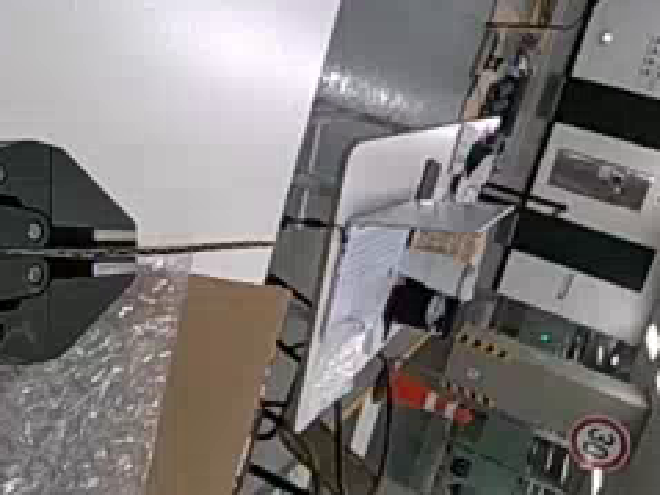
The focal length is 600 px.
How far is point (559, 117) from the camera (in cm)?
953.1
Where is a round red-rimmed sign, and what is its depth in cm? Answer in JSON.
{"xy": [600, 441], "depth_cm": 457.7}
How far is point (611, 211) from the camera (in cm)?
946.4
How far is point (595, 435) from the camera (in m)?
4.580
